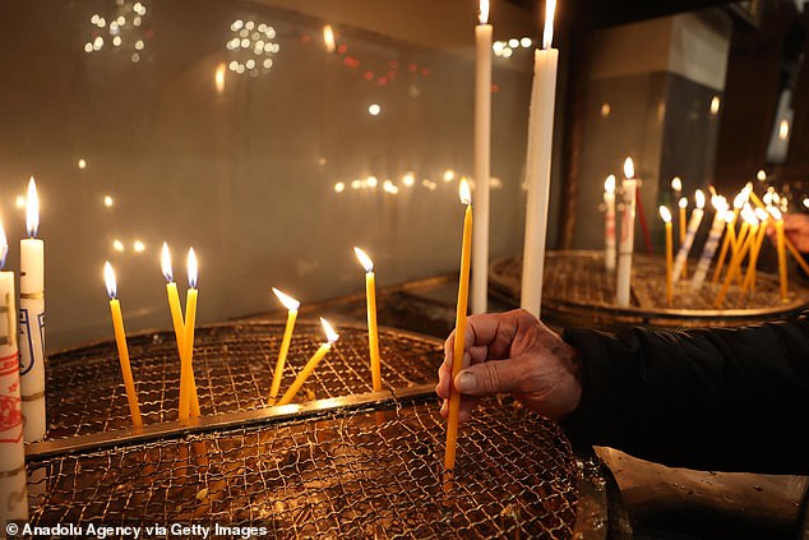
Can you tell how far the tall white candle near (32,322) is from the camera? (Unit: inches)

27.3 inches

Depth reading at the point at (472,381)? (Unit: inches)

25.5 inches

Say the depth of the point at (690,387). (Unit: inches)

28.3 inches

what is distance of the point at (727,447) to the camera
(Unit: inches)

29.4 inches

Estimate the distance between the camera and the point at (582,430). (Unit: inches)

27.2 inches

